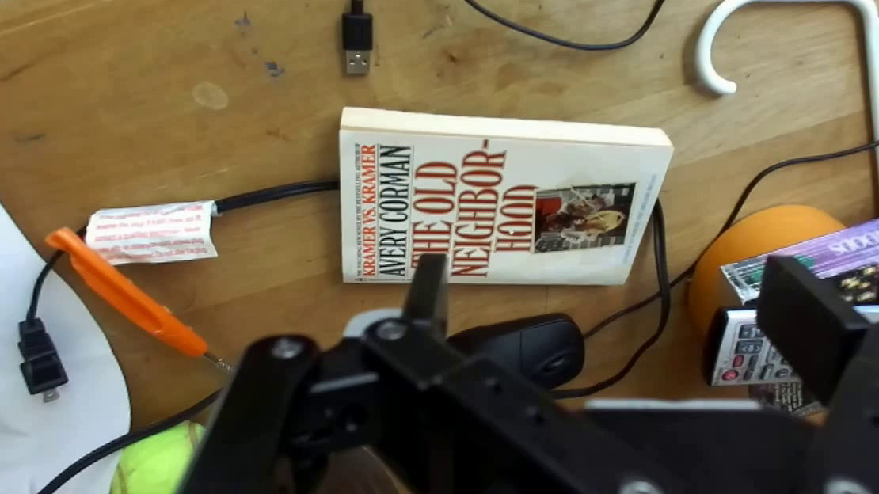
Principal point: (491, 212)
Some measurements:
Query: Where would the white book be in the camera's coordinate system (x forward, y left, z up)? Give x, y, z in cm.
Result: (31.7, 1.9, 1.0)
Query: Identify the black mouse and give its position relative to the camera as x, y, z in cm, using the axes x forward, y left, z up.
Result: (38.0, -2.3, -9.0)
